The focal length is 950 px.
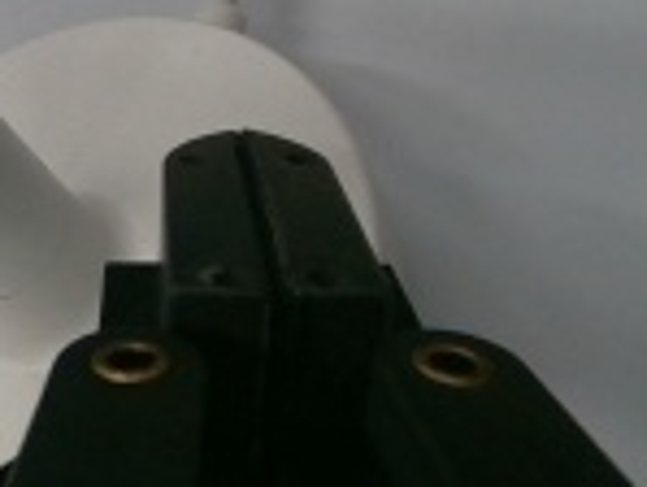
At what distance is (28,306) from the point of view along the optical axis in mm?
127

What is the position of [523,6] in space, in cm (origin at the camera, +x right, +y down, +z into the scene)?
(3.6, -4.4, 17.9)

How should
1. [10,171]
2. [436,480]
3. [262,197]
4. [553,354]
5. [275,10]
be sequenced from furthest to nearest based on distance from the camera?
[275,10]
[553,354]
[10,171]
[262,197]
[436,480]

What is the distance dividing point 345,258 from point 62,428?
2.9 centimetres

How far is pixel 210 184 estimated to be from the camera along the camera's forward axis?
9.3 centimetres

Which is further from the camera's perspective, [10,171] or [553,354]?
[553,354]

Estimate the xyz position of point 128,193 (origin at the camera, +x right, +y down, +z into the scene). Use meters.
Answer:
(-0.030, -0.008, 0.142)

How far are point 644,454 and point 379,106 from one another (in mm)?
71

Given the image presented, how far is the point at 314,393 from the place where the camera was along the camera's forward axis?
0.078 meters

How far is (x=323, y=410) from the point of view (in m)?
0.079

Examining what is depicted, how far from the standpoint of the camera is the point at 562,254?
0.519 feet

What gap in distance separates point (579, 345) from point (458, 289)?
2.0 centimetres

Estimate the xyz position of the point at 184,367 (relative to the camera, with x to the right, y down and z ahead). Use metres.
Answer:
(-0.010, 0.009, 0.069)

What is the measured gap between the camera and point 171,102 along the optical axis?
0.501ft

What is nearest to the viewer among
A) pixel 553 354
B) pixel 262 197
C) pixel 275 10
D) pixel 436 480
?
pixel 436 480

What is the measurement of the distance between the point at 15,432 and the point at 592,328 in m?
0.086

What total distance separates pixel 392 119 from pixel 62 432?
12.4 centimetres

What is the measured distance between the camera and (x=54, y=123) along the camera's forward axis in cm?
15.5

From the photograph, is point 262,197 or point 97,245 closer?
point 262,197

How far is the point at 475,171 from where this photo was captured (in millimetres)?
167

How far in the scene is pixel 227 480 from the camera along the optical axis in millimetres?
79

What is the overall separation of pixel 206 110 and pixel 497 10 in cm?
6.2
